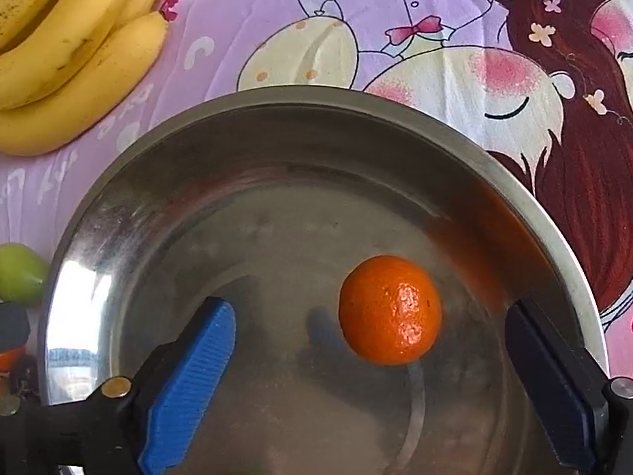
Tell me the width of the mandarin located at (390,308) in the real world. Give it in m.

0.034

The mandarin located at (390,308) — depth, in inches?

4.9

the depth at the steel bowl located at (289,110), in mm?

156

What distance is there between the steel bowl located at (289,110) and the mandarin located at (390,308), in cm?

8.2

